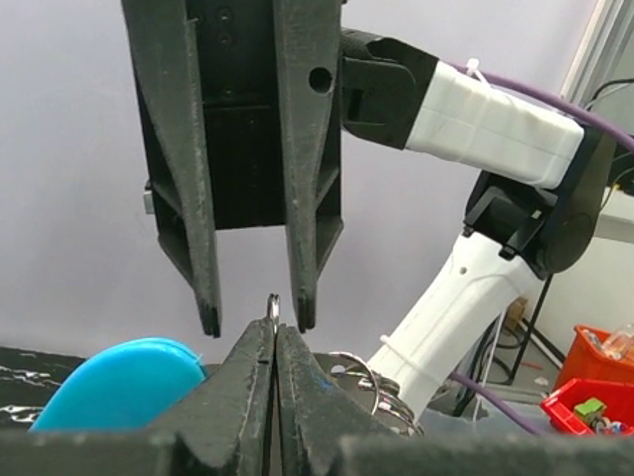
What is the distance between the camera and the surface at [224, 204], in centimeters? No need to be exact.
23
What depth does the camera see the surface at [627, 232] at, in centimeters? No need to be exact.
84
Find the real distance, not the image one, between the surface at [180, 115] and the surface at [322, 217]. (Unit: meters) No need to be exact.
0.07
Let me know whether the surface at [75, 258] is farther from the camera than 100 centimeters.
Nope.
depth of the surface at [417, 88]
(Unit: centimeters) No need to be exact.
34
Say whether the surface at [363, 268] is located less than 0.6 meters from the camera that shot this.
Nope.
